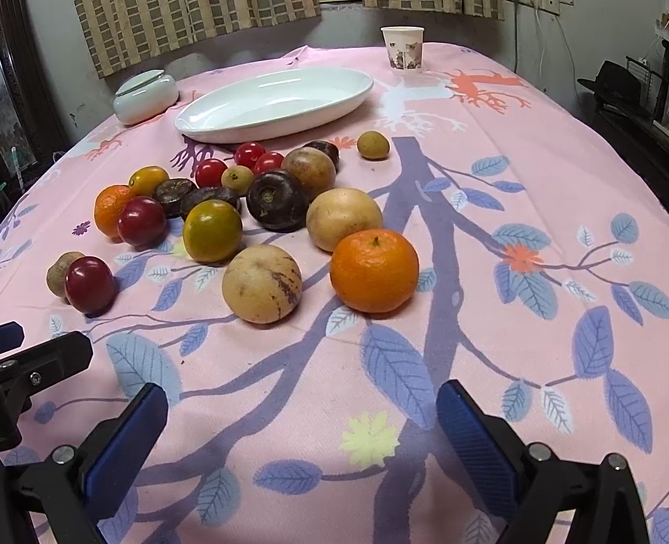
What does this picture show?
It shows your gripper's fingers over a pink leaf-patterned tablecloth, with various round fruits, a white oval plate, a lidded container and a cup on the table.
Which of the pale lidded ceramic box at 145,93 and the dark red plum at 90,285 is at the front, depth-wise?
dark red plum
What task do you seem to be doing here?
Possibly picking up fruit; nothing is gripped yet
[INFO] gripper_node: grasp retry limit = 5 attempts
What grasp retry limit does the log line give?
5 attempts
Please tell me whether the spot at 34,226 or the yellow-green citrus at 211,231 is farther from the camera.
spot at 34,226
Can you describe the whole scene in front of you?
A table is covered with a pink cloth printed with branches, leaves and coral-like shapes, and a cluster of assorted fruit sits on it in front of your gripper. Behind the fruit are a white oval plate, a pale lidded container and a patterned paper cup. A grey wall with patterned fabric hanging on it is in the background.
